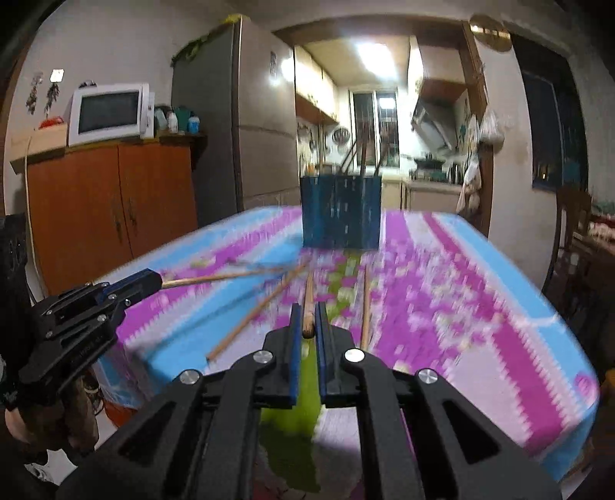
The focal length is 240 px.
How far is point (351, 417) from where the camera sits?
129 millimetres

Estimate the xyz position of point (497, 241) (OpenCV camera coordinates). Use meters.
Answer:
(1.288, -0.087, 1.228)

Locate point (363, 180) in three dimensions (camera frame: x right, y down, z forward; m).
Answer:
(0.089, -0.119, 0.362)

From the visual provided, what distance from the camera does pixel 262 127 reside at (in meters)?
1.087

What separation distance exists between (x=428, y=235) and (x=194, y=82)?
1.412 meters

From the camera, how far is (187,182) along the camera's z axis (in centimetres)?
100.8

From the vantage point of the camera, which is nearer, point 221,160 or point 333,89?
point 221,160

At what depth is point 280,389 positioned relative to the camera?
0.062 meters

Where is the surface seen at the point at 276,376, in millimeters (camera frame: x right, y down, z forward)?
(-10, 39, 68)

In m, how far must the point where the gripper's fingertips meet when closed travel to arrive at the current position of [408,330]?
0.132

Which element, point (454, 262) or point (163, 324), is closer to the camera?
point (163, 324)

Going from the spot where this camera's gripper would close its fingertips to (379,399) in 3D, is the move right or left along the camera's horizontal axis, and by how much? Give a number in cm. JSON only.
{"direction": "right", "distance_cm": 1.8}

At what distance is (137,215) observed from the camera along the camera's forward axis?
772 mm

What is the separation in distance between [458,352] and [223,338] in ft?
0.735

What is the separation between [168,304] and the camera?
270 mm

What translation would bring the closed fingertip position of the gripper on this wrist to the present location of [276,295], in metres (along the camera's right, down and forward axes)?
(-0.041, 0.015, 0.160)

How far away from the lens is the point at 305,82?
6.449 ft

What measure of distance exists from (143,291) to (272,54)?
147.5cm

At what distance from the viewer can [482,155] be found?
1.147 metres

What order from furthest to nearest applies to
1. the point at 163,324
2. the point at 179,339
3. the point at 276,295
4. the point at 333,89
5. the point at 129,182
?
the point at 333,89 → the point at 129,182 → the point at 276,295 → the point at 163,324 → the point at 179,339

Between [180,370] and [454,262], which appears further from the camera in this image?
[454,262]

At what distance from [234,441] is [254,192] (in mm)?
1159

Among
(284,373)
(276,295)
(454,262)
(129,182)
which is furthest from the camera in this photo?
(129,182)

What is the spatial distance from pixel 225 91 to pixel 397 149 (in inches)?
122.55

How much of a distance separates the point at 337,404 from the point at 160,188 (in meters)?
1.097

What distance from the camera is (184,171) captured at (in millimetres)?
978

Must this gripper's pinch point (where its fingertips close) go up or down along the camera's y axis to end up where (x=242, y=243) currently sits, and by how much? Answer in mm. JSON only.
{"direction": "up", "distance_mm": 61}
